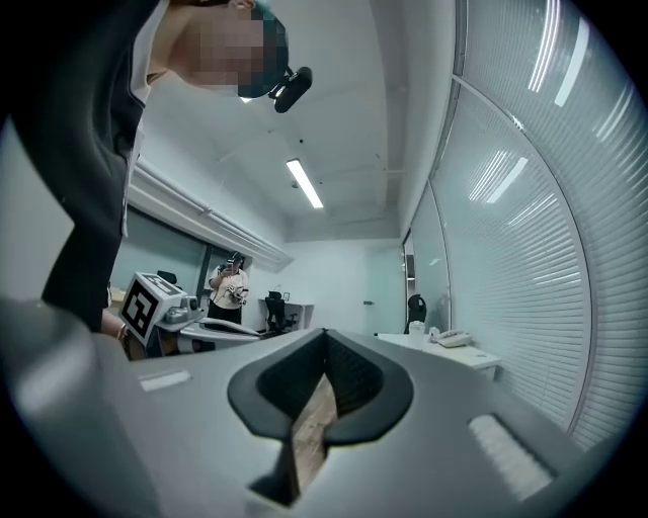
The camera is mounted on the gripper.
How far back from the lens is pixel <201, 276>?
Answer:
2.35 m
the depth at pixel <396, 199>?
Answer:
3.52 m
Let me know the depth of pixel <375, 183>.
Answer:
3.11 m
Which is at a greater distance from the camera, pixel <456, 343> or pixel <388, 195>?
Answer:
Pixel <388, 195>
depth of pixel <387, 317>
Answer:
2.98 m
